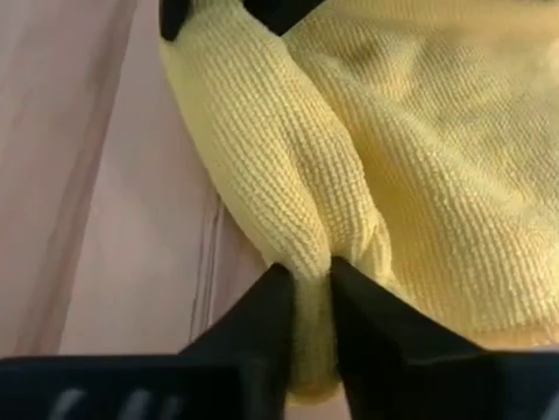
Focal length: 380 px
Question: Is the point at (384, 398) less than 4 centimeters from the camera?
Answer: nope

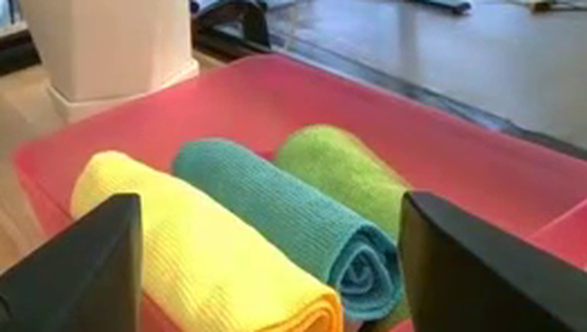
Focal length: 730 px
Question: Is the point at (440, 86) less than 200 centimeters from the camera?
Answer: nope

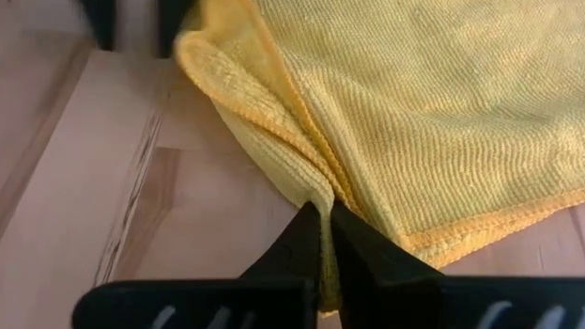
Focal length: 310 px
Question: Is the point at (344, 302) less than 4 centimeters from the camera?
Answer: nope

